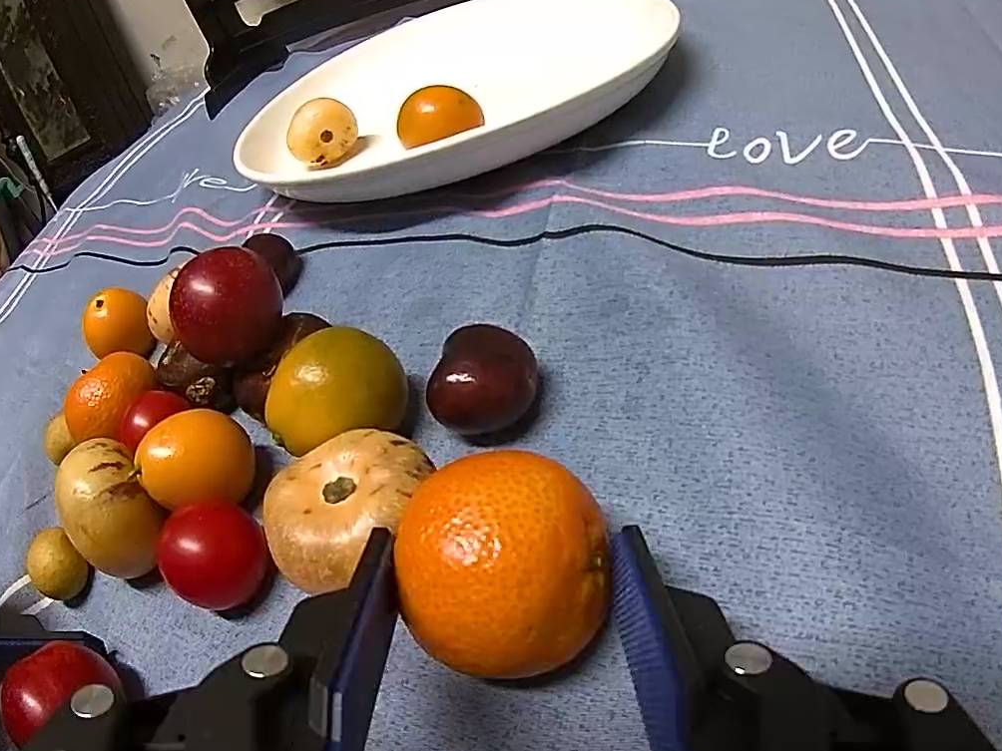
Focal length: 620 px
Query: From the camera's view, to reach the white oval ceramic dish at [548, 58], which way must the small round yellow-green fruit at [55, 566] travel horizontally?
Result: right
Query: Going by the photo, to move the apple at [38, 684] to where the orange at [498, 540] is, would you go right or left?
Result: right
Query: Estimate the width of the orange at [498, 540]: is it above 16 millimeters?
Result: yes
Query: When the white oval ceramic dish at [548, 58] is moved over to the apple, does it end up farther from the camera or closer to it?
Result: closer
